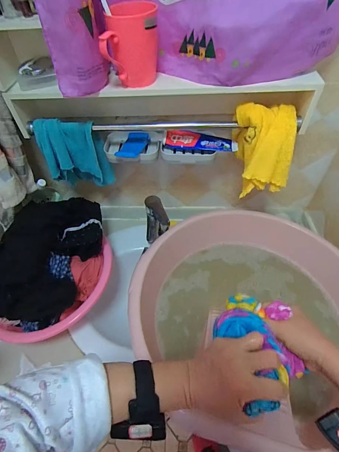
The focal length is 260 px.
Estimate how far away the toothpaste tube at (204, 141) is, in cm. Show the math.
Edges: (163, 140), (237, 144)
Real size ~ 16.7 cm
Apparent size = sqrt((237 - 163)**2 + (144 - 140)**2) = 74 px
Distance from the camera = focal length * real size / apparent size = 260 * 16.7 / 74 = 58.7 cm
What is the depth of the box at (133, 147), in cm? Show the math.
Edges: (103, 146), (160, 146)
Real size ~ 13.5 cm
Apparent size = 160 - 103 = 57 px
Distance from the camera = focal length * real size / apparent size = 260 * 13.5 / 57 = 61.6 cm
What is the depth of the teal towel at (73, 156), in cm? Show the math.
Edges: (32, 122), (113, 182)
Real size ~ 24.0 cm
Apparent size = sqrt((113 - 32)**2 + (182 - 122)**2) = 101 px
Distance from the camera = focal length * real size / apparent size = 260 * 24.0 / 101 = 61.8 cm
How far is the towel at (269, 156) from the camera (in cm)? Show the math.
Edges: (245, 103), (245, 196)
Real size ~ 19.3 cm
Apparent size = 196 - 103 = 93 px
Distance from the camera = focal length * real size / apparent size = 260 * 19.3 / 93 = 54.0 cm
